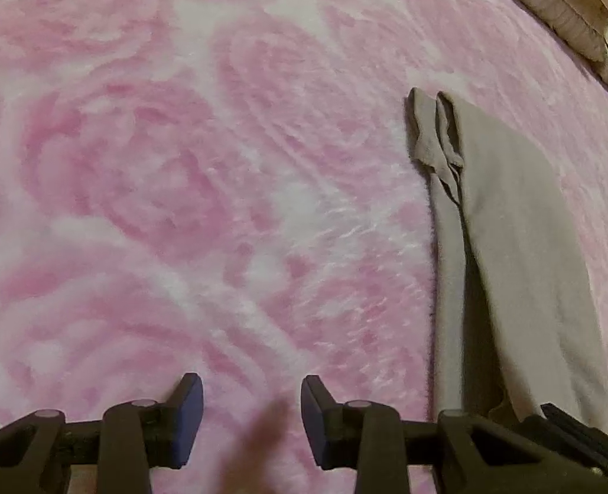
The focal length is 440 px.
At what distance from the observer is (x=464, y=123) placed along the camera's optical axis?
0.283 metres

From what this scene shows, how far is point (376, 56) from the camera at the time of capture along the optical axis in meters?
0.294

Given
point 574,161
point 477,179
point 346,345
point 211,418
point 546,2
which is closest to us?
point 211,418

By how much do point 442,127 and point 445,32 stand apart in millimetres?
166

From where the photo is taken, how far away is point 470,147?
275mm

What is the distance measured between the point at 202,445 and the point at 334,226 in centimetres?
11.9

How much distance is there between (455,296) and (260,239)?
0.384 ft

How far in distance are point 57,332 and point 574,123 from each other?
63.1 centimetres

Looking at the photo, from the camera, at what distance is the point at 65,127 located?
0.158m

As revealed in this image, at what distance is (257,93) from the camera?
0.222m

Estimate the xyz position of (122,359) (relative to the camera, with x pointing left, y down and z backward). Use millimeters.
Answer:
(63, 39, -140)

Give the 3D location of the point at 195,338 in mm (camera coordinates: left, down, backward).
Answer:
(41, 34, -158)

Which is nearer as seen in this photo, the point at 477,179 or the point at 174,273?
the point at 174,273

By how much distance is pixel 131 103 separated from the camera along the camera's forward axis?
18.0cm

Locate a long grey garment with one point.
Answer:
(522, 257)

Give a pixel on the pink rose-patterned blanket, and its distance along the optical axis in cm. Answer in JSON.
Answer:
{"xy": [149, 169], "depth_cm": 17.3}

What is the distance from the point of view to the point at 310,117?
9.25 inches

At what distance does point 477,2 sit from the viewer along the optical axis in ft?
1.545

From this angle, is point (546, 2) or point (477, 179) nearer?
point (477, 179)
